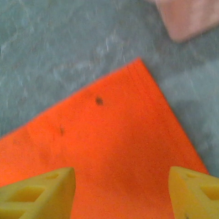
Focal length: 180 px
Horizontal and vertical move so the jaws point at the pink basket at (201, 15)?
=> right: 5.3 centimeters, up: 7.6 centimeters
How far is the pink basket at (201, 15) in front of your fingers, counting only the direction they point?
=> 6.5 centimeters
